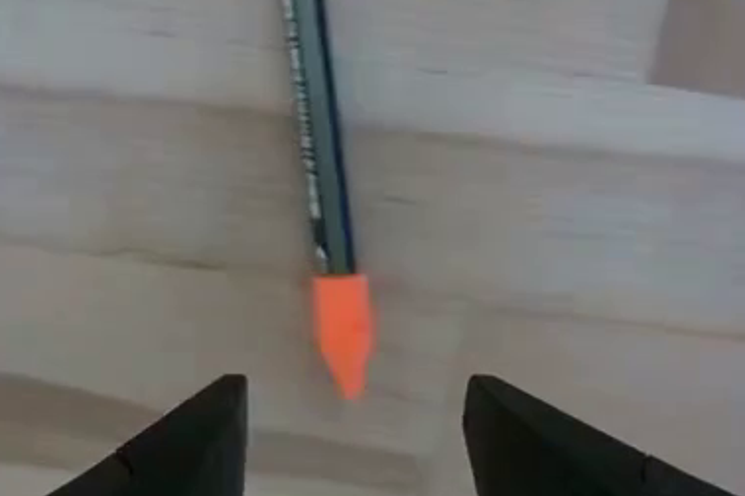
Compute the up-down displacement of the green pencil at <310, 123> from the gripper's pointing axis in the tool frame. Should be 46 mm up.
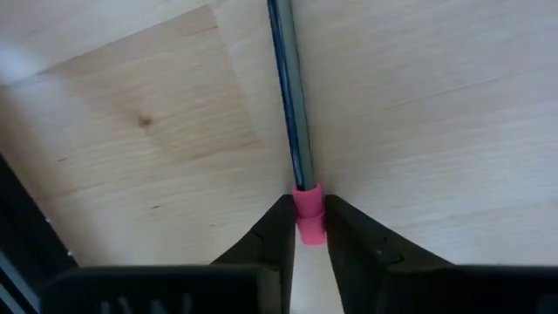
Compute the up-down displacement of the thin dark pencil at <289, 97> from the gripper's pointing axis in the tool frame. Should be 44 mm up.
